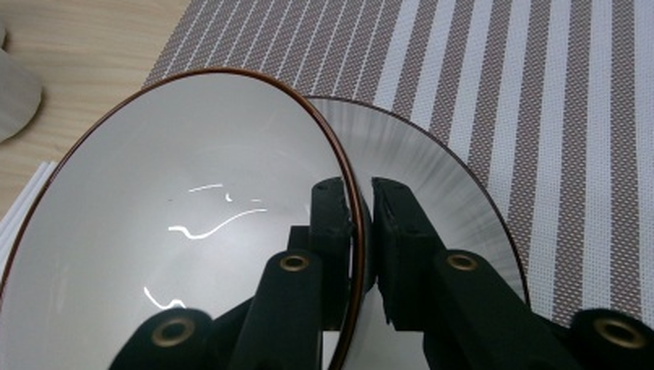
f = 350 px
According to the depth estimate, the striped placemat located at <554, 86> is 19.2 cm from the camera.
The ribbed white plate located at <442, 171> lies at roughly 15.5 cm from the camera.
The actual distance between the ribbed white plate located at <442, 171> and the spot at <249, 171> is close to 8.5 cm.
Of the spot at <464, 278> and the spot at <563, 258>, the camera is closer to the spot at <464, 278>.
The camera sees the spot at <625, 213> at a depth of 16.3 cm.
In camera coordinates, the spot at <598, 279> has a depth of 15.4 cm.
